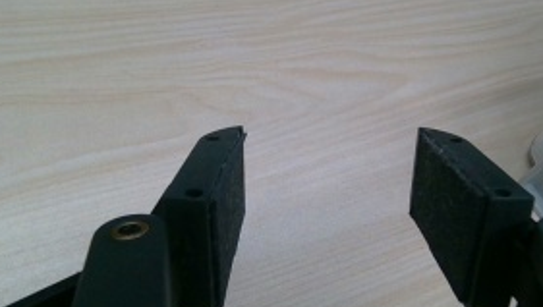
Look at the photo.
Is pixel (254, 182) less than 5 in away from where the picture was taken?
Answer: no
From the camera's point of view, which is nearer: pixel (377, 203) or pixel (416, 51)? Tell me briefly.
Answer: Pixel (377, 203).
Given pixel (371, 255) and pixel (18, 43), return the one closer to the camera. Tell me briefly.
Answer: Pixel (371, 255).
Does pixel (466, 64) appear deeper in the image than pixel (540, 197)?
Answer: yes
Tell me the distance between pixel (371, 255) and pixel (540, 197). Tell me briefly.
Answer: About 2.8 in, straight-line.
